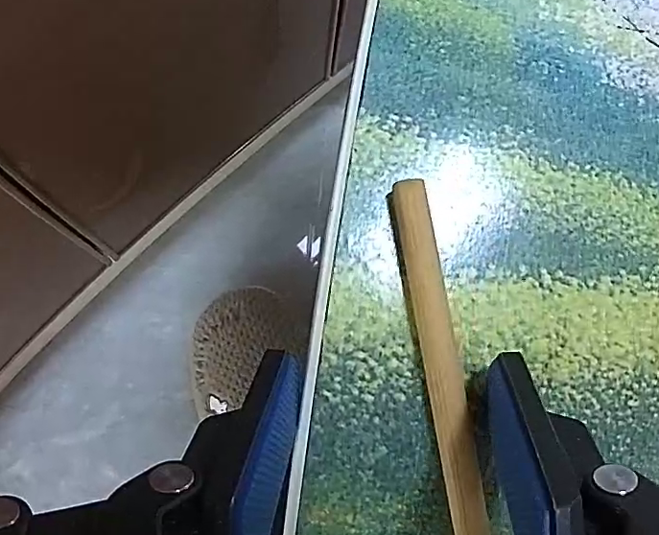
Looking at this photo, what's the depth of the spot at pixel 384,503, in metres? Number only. 0.121
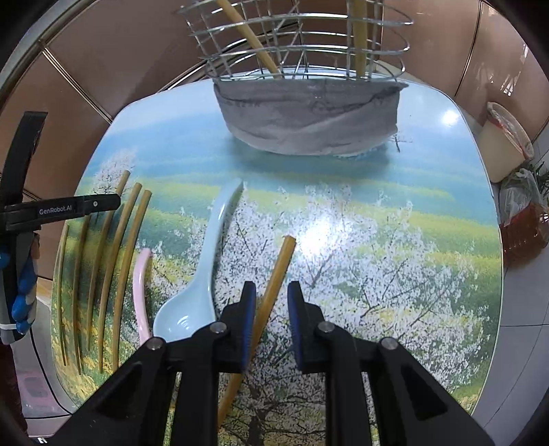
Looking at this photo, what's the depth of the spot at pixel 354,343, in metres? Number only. 0.062
